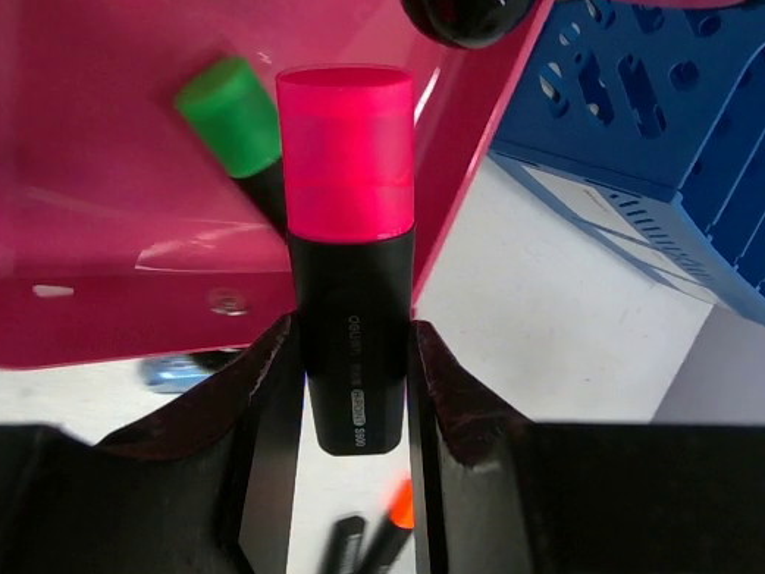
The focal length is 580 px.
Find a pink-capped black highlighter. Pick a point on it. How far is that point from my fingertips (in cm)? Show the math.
Where the fingertips would meet: at (357, 327), depth ≈ 14.9 cm
Pink-capped black highlighter: at (348, 116), depth ≈ 10.1 cm
Ahead = object depth - fingertip depth = 10.1 - 14.9 = -4.8 cm
Right of the fingertips ≈ 0.0 cm
Down from the fingertips ≈ -4.2 cm
Total distance = √(ahead² + right² + down²) = √((-4.8)² + 0.0² + (-4.2)²) = 6.4 cm
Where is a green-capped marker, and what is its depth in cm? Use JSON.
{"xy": [228, 106], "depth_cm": 17.8}
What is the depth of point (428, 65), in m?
0.22
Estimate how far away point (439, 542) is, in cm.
7.3
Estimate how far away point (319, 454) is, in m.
0.37
